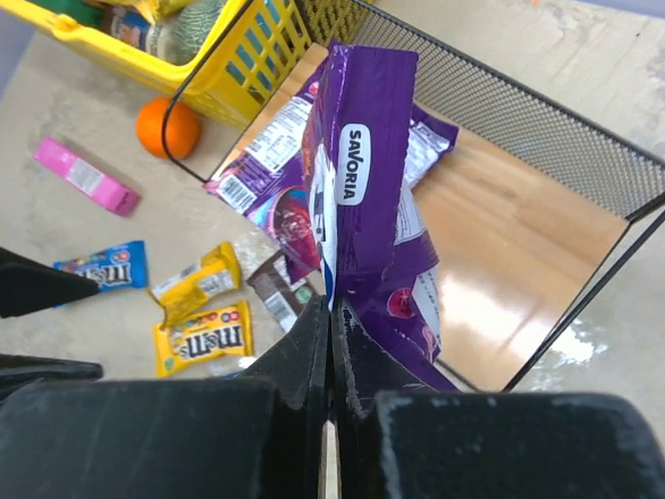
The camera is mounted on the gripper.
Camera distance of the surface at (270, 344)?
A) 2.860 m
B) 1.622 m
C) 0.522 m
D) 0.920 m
C)

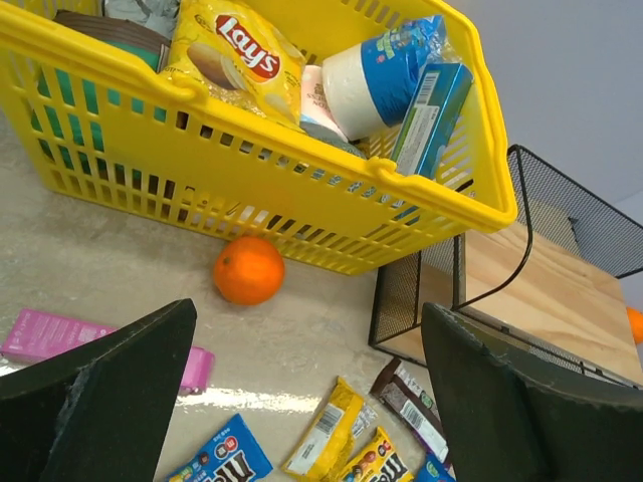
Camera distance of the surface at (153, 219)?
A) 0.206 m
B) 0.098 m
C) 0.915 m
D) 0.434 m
D)

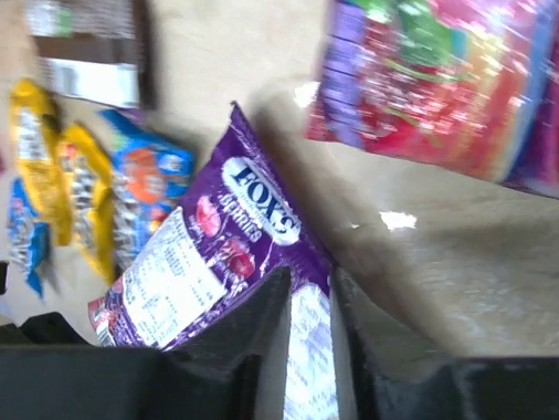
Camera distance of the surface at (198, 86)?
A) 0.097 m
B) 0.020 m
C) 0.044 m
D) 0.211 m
D)

